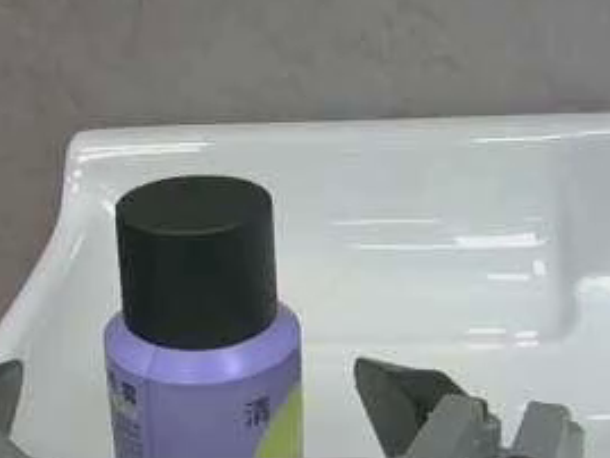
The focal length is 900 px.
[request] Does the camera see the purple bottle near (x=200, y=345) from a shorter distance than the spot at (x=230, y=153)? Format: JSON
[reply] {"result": true}
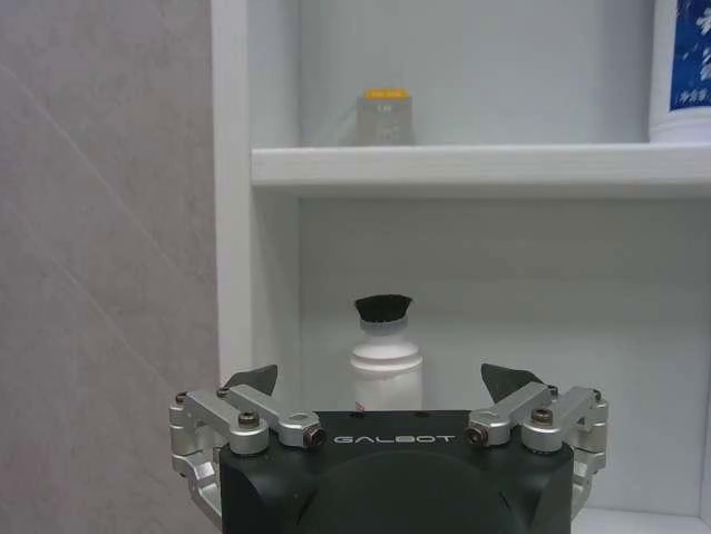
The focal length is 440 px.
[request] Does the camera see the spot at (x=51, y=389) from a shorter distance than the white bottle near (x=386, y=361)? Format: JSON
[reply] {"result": false}
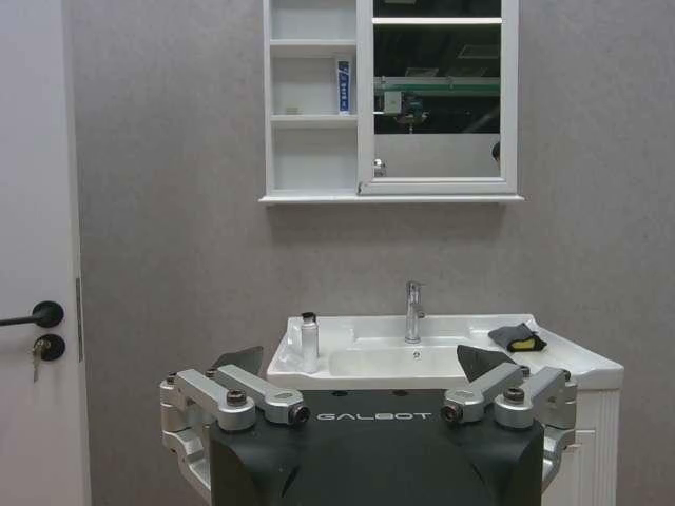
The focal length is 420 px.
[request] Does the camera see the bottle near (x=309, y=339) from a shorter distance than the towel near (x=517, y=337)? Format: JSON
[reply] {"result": true}
